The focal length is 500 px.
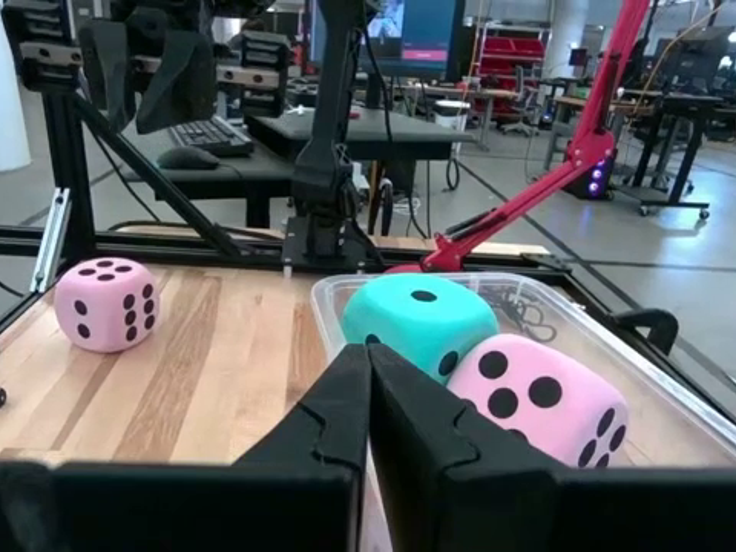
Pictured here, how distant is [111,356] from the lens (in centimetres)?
49.7

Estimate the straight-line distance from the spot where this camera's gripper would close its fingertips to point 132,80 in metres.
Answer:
0.286

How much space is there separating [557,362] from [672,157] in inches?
203.72

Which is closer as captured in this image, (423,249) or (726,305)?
(423,249)

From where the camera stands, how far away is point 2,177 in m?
3.556

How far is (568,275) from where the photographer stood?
785mm

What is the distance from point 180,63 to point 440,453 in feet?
1.021

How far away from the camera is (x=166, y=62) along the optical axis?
0.980 ft

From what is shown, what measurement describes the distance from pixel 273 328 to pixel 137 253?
276mm

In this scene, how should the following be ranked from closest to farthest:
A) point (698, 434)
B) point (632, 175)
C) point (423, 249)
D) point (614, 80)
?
point (698, 434), point (614, 80), point (423, 249), point (632, 175)

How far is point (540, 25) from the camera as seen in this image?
17.332 ft

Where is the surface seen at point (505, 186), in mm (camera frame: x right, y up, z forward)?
(1161, 768, 4411)

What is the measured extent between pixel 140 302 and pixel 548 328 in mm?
390

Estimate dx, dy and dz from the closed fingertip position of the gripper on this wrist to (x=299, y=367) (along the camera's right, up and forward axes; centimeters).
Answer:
(-7.3, -7.7, 41.3)

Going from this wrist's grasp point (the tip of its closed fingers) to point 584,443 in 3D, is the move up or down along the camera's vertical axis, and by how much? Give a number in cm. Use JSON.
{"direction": "down", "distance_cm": 6.6}

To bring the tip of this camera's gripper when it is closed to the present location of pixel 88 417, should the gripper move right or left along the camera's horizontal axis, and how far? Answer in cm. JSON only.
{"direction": "left", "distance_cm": 24.4}

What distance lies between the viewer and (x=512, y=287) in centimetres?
41.4

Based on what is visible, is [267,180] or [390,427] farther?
[267,180]

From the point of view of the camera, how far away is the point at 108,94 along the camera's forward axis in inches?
11.18

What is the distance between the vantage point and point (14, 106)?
3416 mm

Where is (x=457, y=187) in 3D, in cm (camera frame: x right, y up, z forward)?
(73.8, 73.9, 428.3)

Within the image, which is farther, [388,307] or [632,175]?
[632,175]

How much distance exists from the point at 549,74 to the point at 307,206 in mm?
5393

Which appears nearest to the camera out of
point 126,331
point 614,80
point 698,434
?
point 698,434

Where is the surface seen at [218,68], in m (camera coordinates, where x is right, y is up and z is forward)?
(-0.103, 0.143, 0.335)

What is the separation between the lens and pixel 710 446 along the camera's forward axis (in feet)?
0.880

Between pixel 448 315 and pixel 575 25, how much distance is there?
585.0 cm
